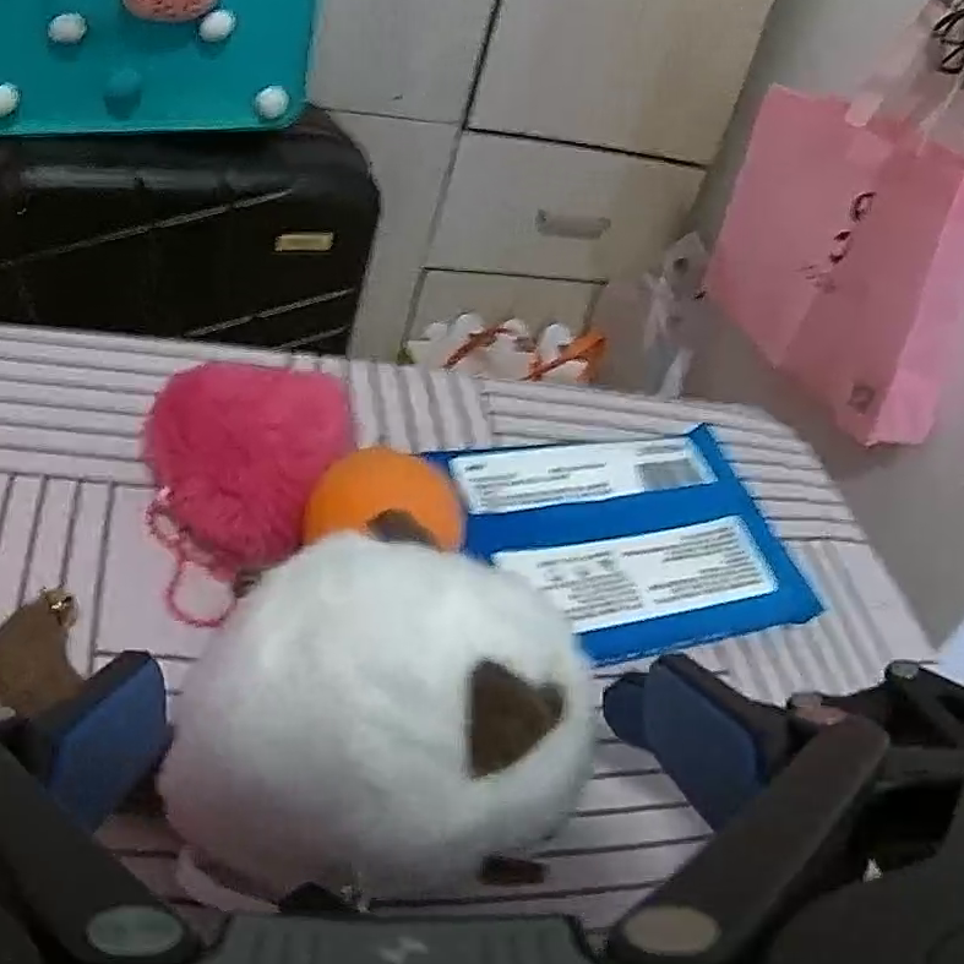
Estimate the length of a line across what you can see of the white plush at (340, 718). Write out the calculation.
True size ≈ 7.4 cm
Edges: (185, 679), (585, 780)
Size in pixels = √((585 − 185)² + (780 − 679)²) = 413 px
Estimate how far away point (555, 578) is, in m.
0.26
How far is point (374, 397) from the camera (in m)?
0.32
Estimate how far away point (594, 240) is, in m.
1.15
